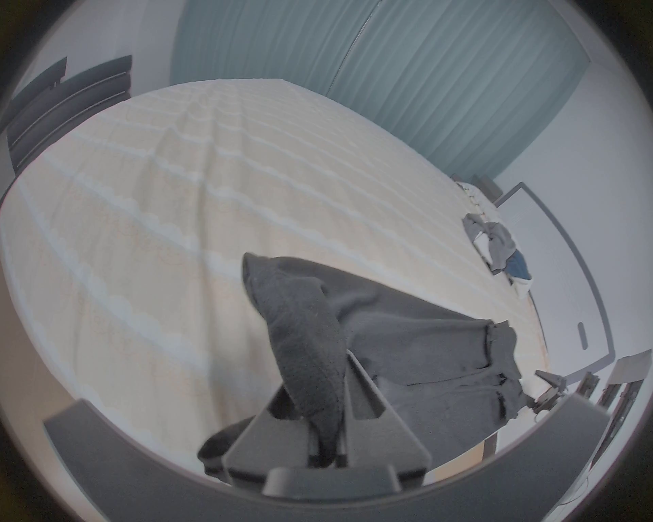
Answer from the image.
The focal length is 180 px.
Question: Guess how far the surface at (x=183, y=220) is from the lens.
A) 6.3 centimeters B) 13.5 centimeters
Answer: B

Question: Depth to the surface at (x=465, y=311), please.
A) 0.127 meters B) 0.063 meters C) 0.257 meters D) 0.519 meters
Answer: C

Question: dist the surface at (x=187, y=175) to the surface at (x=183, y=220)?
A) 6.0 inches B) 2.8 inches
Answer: B

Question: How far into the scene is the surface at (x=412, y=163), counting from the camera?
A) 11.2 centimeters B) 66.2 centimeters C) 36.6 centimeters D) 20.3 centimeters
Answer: B

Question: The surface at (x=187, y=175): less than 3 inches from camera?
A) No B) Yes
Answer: A

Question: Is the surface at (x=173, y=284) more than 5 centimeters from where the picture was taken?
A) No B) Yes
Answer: B

